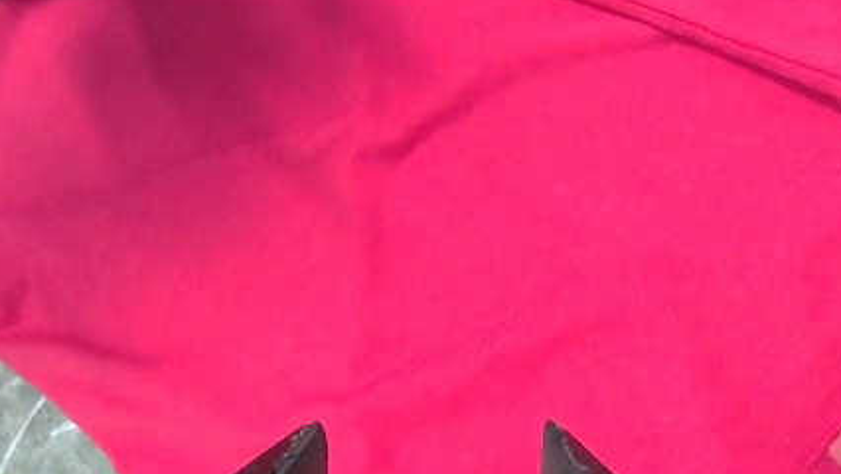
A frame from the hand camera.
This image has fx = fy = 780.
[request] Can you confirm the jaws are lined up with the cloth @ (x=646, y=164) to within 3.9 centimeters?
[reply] No.
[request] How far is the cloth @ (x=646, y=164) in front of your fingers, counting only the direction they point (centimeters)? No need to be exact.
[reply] Around 15 centimeters.
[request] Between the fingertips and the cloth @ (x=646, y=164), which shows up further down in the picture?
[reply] The fingertips.
